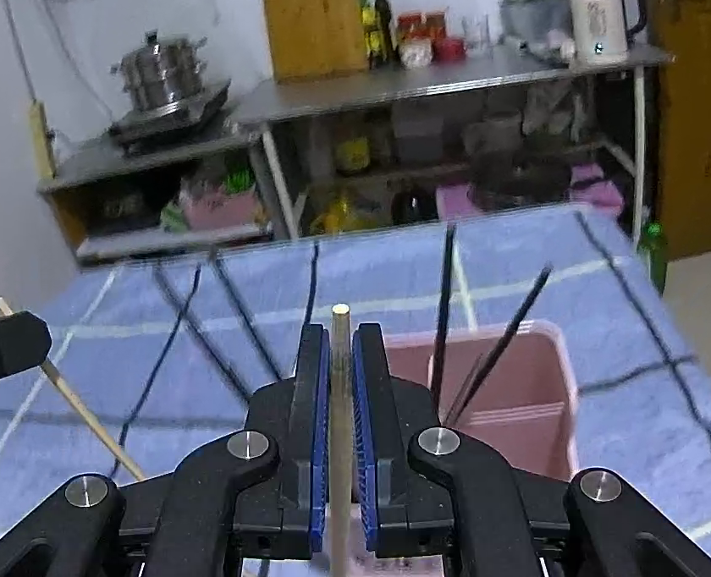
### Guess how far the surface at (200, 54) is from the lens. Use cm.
The depth is 156.6 centimeters.

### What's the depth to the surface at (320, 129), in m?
I'd say 1.552 meters.

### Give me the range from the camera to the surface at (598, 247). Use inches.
21.0 inches, roughly.

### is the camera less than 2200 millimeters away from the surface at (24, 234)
yes

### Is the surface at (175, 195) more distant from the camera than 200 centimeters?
no

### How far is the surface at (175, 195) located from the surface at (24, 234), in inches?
That's roughly 18.9 inches.

